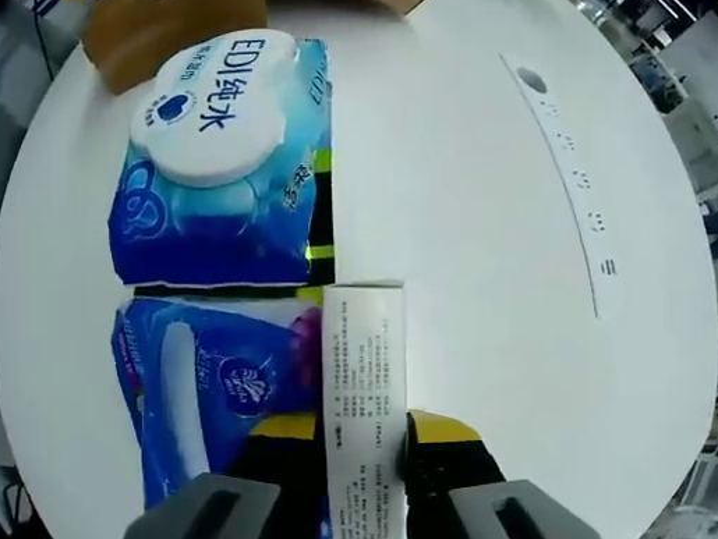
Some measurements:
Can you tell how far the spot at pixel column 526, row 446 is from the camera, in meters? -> About 0.155 meters from the camera.
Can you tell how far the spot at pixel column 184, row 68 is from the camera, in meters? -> About 0.103 meters from the camera.
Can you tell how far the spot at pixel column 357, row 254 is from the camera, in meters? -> About 0.166 meters from the camera.
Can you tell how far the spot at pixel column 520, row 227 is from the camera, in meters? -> About 0.188 meters from the camera.
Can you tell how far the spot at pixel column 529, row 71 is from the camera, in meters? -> About 0.242 meters from the camera.
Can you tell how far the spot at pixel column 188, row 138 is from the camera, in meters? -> About 0.093 meters from the camera.
